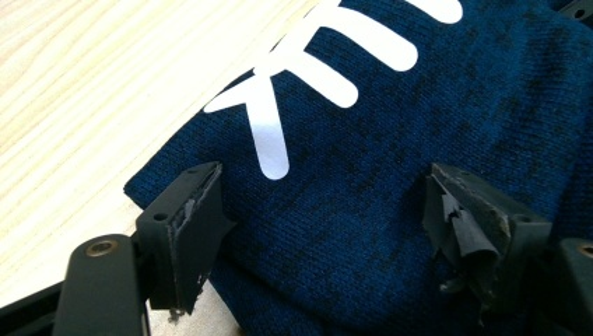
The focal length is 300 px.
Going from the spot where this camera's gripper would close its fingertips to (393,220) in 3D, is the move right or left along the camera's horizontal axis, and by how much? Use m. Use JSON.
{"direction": "right", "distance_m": 0.022}

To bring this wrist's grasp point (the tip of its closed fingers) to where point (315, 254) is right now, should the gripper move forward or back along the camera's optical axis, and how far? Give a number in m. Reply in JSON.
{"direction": "back", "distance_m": 0.023}

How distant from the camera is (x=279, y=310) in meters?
0.09

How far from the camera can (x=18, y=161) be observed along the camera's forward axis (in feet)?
0.42

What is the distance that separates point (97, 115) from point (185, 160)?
69 mm

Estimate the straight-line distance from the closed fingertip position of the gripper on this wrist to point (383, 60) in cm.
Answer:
5.4

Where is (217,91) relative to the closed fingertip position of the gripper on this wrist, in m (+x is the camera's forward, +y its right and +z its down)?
(0.028, -0.047, -0.043)

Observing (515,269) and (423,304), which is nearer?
(515,269)

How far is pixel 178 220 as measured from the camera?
6.8cm

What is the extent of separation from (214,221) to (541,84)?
0.13 m

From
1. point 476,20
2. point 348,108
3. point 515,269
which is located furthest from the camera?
point 476,20

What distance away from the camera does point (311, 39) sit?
0.12 m

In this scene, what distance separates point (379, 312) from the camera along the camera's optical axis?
3.38 inches

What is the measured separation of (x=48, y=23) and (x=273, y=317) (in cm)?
19.3

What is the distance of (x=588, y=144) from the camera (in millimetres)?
99

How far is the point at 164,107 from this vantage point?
0.456 feet

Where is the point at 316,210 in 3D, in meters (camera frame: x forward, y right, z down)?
(0.097, 0.006, 0.013)

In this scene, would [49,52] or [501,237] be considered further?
[49,52]

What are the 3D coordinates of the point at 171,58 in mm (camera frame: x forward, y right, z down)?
(151, -63, -55)

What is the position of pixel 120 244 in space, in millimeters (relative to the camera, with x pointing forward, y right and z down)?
(63, -37, 16)

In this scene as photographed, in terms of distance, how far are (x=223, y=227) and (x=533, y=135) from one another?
0.11 m

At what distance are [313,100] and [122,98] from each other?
95mm

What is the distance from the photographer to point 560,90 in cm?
10.9

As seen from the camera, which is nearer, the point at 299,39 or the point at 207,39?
the point at 299,39

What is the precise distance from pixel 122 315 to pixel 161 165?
0.06 metres

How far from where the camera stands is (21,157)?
12.9 cm

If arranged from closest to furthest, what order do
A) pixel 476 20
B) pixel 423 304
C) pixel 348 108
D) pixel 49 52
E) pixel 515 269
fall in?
pixel 515 269
pixel 423 304
pixel 348 108
pixel 476 20
pixel 49 52
